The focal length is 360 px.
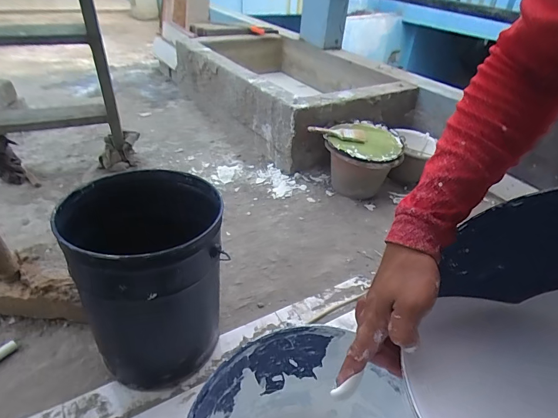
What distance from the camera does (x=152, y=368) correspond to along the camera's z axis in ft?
2.331

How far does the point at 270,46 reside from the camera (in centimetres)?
235.7

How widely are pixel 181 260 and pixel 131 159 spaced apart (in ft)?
3.129

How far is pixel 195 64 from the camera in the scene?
188.2 centimetres

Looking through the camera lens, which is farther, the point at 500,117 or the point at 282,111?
the point at 282,111

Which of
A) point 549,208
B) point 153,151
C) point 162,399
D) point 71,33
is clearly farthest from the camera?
point 153,151

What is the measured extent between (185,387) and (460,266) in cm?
61.5

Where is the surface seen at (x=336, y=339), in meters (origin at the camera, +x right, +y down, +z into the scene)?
(0.075, 0.170, 0.470)

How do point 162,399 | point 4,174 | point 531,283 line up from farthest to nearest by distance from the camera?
point 4,174 > point 162,399 > point 531,283

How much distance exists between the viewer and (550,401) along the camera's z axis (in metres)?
0.379

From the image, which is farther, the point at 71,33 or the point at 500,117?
the point at 71,33

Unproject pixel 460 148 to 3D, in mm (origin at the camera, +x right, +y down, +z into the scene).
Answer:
(175, -58, 346)

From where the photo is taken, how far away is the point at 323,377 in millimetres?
521

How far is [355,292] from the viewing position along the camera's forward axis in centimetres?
100.6

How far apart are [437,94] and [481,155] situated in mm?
1420

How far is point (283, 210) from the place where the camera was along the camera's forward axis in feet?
4.160

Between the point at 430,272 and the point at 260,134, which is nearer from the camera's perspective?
the point at 430,272

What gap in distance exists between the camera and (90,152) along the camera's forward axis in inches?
57.86

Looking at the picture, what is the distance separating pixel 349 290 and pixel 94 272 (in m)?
0.676

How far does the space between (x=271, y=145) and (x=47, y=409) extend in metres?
1.110

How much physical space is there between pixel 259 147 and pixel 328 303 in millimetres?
839

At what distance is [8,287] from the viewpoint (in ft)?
2.613

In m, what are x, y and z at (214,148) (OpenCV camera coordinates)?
(-0.290, -0.269, 1.605)
